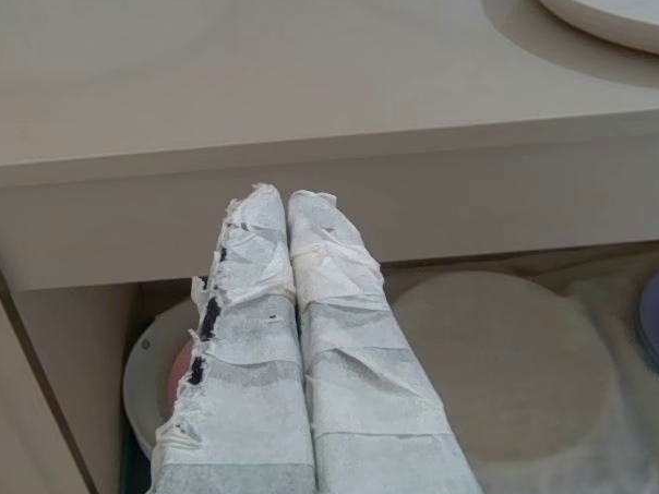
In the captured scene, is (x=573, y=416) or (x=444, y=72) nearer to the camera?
(x=444, y=72)

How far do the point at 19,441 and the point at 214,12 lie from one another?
0.337 metres

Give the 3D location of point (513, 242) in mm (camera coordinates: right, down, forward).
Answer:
(109, -2, 450)

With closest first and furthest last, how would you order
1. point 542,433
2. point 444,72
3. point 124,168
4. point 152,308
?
point 124,168 → point 444,72 → point 542,433 → point 152,308

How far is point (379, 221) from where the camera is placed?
0.416 metres

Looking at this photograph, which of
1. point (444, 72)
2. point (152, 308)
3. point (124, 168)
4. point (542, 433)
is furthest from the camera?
point (152, 308)

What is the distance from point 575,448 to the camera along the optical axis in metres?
0.724

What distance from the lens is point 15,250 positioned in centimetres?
39.0

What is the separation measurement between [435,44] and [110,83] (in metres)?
0.189

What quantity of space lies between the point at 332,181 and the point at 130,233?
11.7cm

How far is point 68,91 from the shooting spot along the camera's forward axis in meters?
0.393

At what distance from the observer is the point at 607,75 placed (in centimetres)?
39.8

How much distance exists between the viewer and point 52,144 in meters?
0.355

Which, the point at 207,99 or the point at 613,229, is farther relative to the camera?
the point at 613,229

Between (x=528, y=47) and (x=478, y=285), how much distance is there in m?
0.463

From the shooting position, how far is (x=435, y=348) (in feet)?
2.612

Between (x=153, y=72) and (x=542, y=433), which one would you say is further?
(x=542, y=433)

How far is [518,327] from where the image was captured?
0.814m

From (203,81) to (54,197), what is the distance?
0.107 metres

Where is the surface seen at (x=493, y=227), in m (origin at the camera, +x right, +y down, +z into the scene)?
(0.094, -0.011, 0.435)

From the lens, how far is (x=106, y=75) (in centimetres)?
40.4

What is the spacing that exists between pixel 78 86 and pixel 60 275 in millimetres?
112

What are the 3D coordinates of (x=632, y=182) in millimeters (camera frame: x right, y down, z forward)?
(164, -35, 419)
